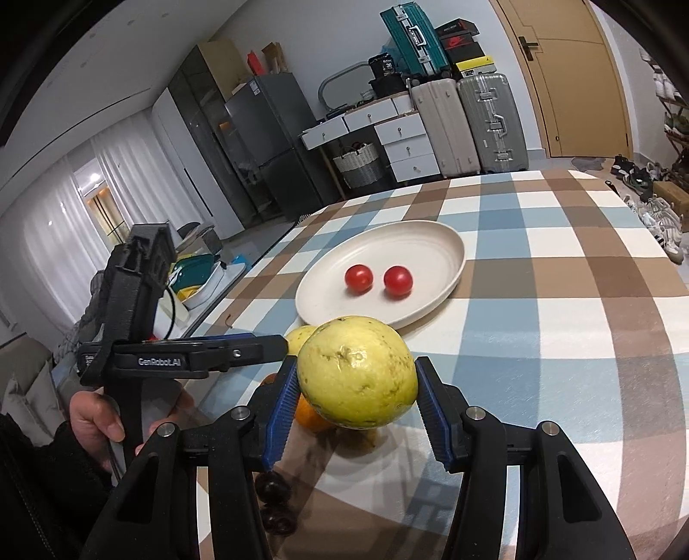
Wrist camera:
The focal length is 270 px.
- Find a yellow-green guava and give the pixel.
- [357, 372]
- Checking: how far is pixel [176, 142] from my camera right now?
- About 2.34 meters from the camera.
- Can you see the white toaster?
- No
